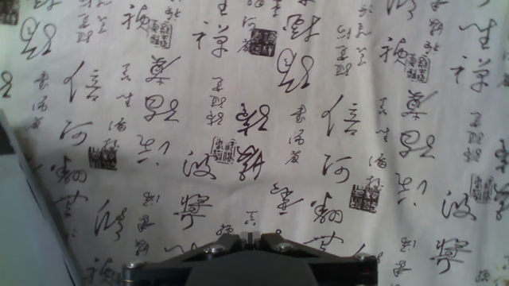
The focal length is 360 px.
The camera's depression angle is 89°.
